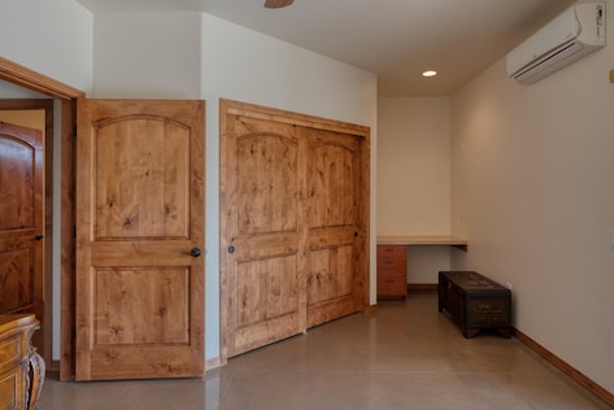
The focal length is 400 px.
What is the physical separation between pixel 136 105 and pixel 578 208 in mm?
3240

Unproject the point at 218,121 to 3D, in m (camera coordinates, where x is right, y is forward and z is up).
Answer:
(-0.70, 3.24, 0.67)

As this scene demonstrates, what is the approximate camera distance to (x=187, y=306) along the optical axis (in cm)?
300

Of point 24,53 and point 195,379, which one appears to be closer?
point 24,53

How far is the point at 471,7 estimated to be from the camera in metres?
2.94

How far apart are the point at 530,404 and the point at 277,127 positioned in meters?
2.87

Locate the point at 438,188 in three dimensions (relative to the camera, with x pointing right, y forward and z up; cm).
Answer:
(183, 559, 23)

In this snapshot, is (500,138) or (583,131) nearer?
(583,131)

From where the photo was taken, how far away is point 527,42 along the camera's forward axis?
314 centimetres

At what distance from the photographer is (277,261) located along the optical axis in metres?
3.79

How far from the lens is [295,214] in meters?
3.94

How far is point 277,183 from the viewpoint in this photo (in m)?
3.78

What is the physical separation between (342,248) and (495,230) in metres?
1.61

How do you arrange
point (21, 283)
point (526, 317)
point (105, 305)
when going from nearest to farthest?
1. point (105, 305)
2. point (526, 317)
3. point (21, 283)

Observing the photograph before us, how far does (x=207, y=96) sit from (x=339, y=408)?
2.43m

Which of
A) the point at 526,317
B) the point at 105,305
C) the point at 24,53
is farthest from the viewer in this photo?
the point at 526,317

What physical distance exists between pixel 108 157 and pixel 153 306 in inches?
44.7

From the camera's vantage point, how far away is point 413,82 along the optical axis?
493 cm

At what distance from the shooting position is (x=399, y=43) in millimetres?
3673

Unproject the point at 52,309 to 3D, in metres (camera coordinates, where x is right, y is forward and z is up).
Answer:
(-1.91, 3.06, -0.78)

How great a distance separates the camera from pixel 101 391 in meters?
2.82

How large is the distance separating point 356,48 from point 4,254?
397 centimetres

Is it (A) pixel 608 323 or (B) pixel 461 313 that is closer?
(A) pixel 608 323
